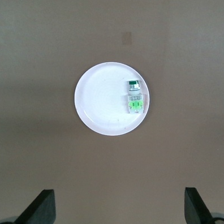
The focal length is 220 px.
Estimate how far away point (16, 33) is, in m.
0.514
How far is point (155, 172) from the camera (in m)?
0.608
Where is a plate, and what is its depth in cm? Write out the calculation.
Position in the image: (100, 99)
Edge pixels: (74, 98), (149, 98)
Size in pixels = 149 - 74 = 75 px
True size ~ 18.8 cm
Depth = focal length * true size / size in pixels = 220 * 18.8 / 75 = 55.1 cm
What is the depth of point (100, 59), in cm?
53.4
